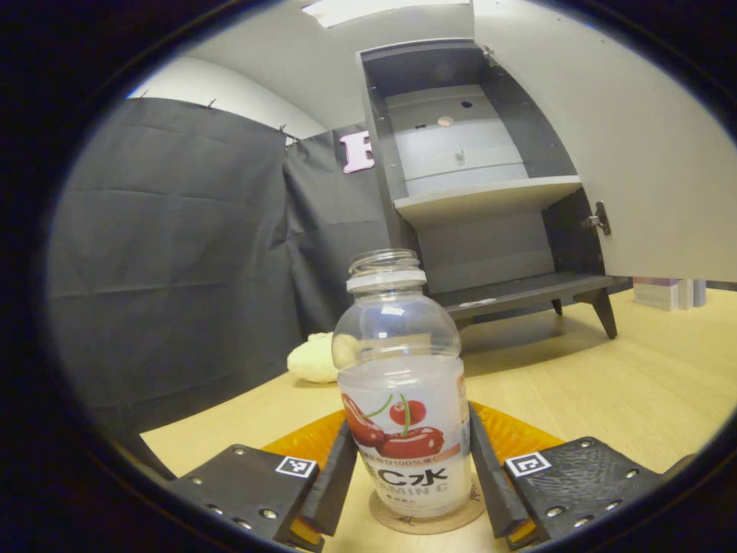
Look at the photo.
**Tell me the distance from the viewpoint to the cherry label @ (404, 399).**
87mm

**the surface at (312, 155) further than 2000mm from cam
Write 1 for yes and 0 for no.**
0

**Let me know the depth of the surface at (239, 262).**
908mm

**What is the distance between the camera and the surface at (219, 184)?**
883mm

